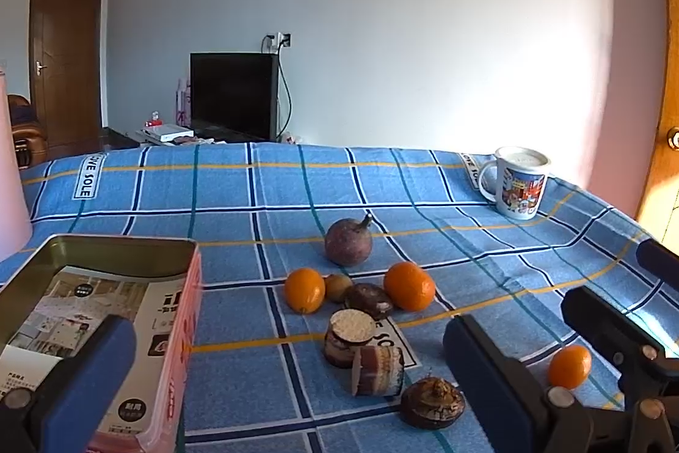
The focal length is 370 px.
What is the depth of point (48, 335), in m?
0.241
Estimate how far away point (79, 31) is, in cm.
349.2
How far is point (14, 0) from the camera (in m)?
2.740
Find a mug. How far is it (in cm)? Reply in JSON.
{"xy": [520, 170], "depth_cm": 48.1}
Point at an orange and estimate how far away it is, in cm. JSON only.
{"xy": [408, 285], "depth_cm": 29.7}
